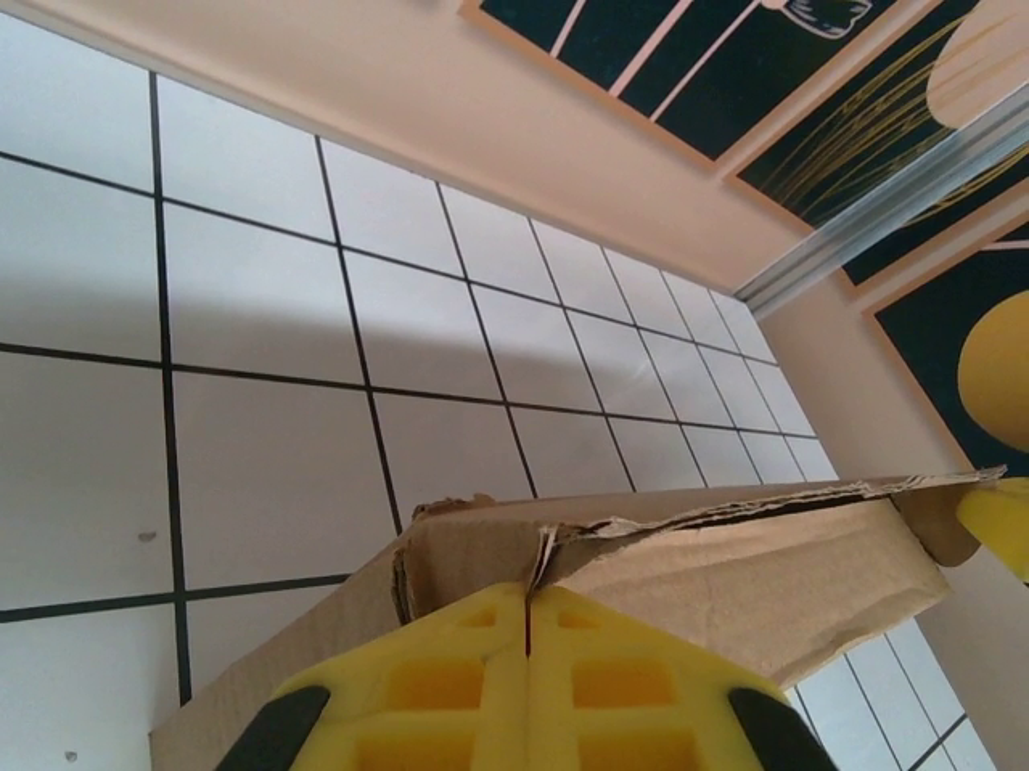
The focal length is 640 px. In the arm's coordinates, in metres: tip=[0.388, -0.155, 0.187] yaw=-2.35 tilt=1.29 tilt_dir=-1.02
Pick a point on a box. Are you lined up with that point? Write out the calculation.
Box: at (756, 579)
Going straight down, the gripper lands: below the image
Error right in the image ≈ 0.094 m
Error up in the image ≈ 0.040 m
Image right, in the arm's axes = (cos(yaw), sin(yaw)) = (cos(-2.35), sin(-2.35)) = (-0.703, -0.711)
Image up, in the arm's axes = (-sin(yaw), cos(yaw)) = (0.711, -0.703)
Move = error right * image right + error up * image up = 0.094 * (-0.703, -0.711) + 0.040 * (0.711, -0.703) = (-0.038, -0.095) m
Goal = tip + move = (0.388, -0.155) + (-0.038, -0.095) = (0.350, -0.250) m
Distance to move = sqrt((-0.038)^2 + (-0.095)^2) = 0.102 m
Lined up (within 0.02 m)? 0.102 >= 0.02, so no
